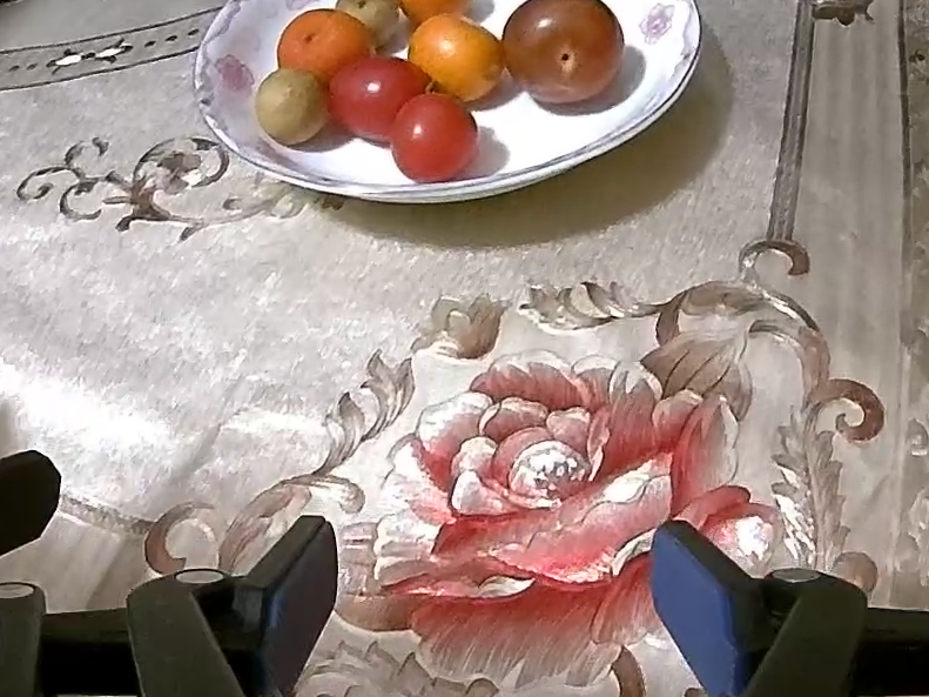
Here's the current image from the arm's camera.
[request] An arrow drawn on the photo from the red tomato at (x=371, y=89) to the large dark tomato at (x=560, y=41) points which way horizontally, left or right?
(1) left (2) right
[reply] 2
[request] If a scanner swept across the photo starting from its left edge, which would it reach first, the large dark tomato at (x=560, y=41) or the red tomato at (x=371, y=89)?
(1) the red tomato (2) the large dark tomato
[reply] 1
